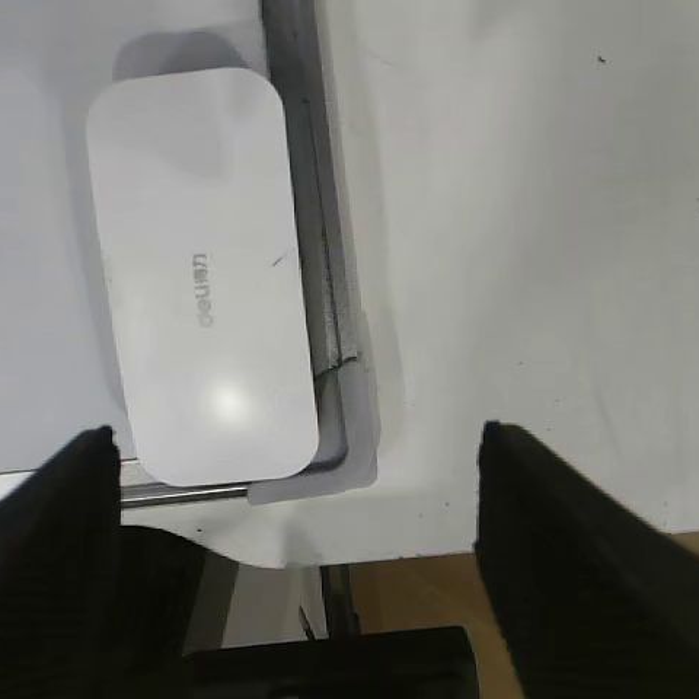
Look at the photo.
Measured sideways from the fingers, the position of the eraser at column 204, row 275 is 2.6 cm to the left.
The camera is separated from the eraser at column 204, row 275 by 22.3 cm.
